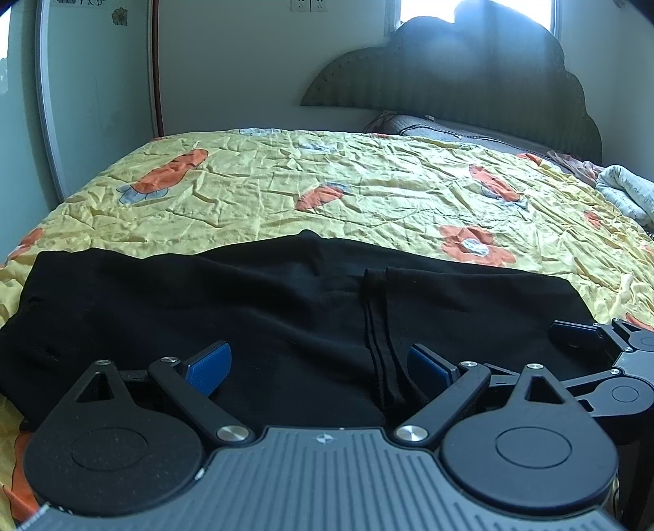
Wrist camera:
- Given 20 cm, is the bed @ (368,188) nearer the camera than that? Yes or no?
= no
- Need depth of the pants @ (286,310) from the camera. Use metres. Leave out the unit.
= 0.226
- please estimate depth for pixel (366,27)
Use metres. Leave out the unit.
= 1.113
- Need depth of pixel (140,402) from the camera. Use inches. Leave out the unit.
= 3.3
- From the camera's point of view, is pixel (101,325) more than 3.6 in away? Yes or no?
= yes
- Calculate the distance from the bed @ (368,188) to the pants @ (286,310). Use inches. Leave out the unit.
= 11.0
